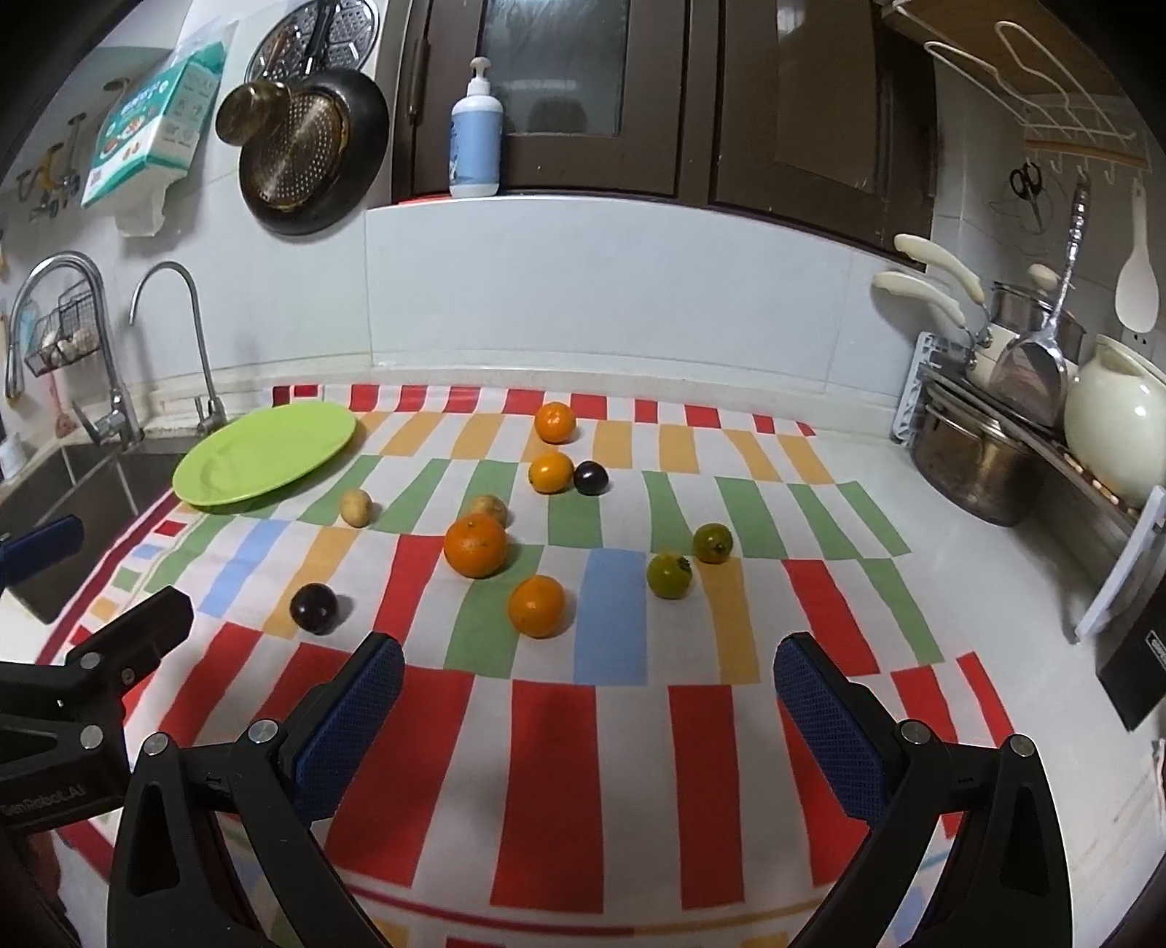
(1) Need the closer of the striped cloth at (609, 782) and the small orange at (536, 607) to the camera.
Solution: The striped cloth
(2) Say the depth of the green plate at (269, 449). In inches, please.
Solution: 15.5 inches
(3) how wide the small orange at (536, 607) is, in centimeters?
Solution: 3.0 centimeters
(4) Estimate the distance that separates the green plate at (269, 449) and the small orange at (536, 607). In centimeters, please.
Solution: 37.4 centimeters
